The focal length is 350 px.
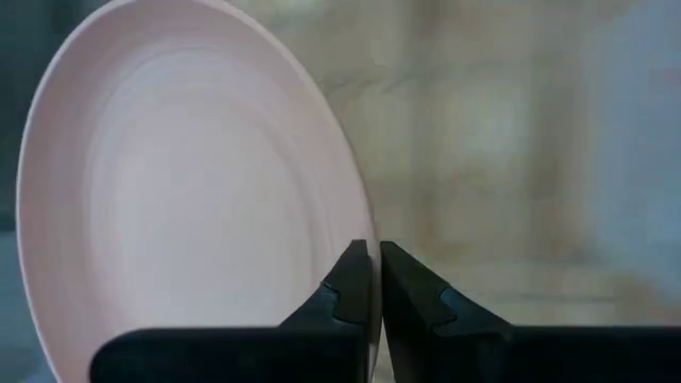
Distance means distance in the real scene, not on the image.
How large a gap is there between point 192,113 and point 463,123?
249 mm

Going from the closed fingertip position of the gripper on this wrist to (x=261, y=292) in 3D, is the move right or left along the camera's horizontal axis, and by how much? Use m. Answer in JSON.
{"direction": "left", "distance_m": 0.045}

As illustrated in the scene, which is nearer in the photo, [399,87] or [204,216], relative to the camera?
[204,216]

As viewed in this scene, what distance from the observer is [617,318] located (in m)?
0.314

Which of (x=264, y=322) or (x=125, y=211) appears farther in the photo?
(x=125, y=211)

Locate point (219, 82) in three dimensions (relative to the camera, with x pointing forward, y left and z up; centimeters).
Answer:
(13.6, 4.9, 4.4)

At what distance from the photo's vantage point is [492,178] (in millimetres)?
321

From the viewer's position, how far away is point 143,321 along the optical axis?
0.170 metres

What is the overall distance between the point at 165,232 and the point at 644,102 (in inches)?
14.52

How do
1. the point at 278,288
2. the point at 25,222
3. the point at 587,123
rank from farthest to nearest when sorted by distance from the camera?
the point at 587,123
the point at 25,222
the point at 278,288

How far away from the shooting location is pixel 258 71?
12.3cm

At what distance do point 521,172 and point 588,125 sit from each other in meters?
0.066

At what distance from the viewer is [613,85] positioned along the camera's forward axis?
28.7 cm

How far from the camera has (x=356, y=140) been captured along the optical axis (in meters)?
0.346

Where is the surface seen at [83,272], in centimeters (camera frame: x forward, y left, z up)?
(17.5, 13.4, -4.0)

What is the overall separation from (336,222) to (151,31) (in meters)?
0.104

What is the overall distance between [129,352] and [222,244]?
0.390 ft

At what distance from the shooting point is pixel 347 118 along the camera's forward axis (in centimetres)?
34.4

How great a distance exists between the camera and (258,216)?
0.465 feet

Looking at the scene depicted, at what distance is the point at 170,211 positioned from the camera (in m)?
0.159

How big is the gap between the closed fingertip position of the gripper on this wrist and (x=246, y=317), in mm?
73

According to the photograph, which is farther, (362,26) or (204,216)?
(362,26)

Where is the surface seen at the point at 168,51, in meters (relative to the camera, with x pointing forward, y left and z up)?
(0.138, 0.071, 0.058)

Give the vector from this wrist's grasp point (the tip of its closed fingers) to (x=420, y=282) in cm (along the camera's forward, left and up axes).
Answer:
(-3.4, -0.7, 0.0)

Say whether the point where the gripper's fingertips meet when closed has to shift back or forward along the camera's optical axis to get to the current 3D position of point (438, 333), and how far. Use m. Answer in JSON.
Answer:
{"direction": "back", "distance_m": 0.053}

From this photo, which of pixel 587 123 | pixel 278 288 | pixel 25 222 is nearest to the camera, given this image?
pixel 278 288

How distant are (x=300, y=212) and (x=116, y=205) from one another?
0.340 feet
